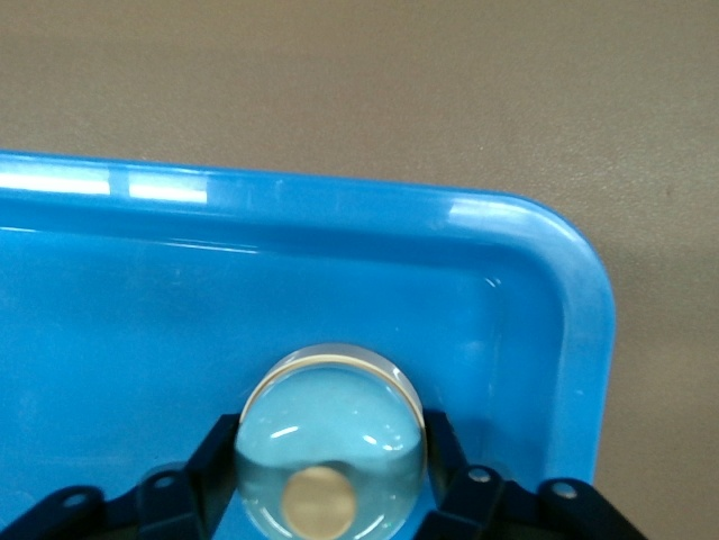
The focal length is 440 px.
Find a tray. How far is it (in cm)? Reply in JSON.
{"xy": [584, 338], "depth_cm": 11.8}
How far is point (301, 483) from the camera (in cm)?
11.6
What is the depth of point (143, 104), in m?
0.15
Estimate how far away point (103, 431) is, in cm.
15.9
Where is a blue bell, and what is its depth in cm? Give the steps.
Pixel: (333, 433)
Endpoints: (236, 442), (426, 442)
Size in the image = 426 - 236 = 190 px
Real size ≈ 5.6 cm
Distance = focal length · real size / size in the image = 440 · 5.6 / 190 = 13.0 cm
